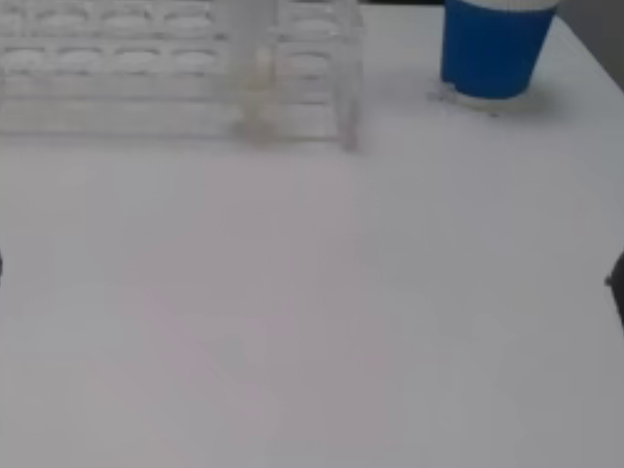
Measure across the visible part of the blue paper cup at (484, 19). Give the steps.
Actual span ≈ 6.4 cm
Opposite edges: (447, 17), (551, 24)
Apparent span = √((551 − 447)² + (24 − 17)²) = 104 px
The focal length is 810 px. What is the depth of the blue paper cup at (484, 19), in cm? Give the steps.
Distance = focal length × actual span ÷ apparent span = 810 × 6.4 ÷ 104 = 49.8 cm
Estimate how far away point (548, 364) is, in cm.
35.0
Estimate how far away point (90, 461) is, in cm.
30.7
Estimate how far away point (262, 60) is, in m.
0.48
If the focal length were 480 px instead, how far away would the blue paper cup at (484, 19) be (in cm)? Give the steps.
Distance = focal length × actual span ÷ apparent span = 480 × 6.4 ÷ 104 = 29.5 cm
